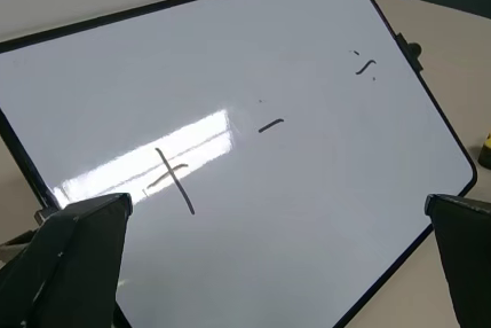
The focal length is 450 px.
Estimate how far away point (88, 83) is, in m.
0.209
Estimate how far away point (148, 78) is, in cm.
22.5
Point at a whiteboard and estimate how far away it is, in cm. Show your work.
Pixel: (270, 93)
Edges: (150, 7), (342, 324)
Apparent size = √((342 - 150)² + (324 - 7)²) = 371 px
Actual size ≈ 19.5 cm
Distance from the camera = focal length × actual size / apparent size = 450 × 19.5 / 371 = 23.7 cm
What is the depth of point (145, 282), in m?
0.194
